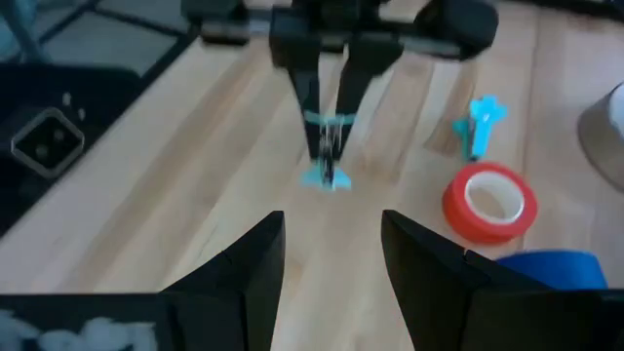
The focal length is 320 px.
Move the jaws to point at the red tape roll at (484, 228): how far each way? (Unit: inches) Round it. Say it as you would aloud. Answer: Right by four inches, down by two inches
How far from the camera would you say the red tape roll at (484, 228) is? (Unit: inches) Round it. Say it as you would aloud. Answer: Nine inches
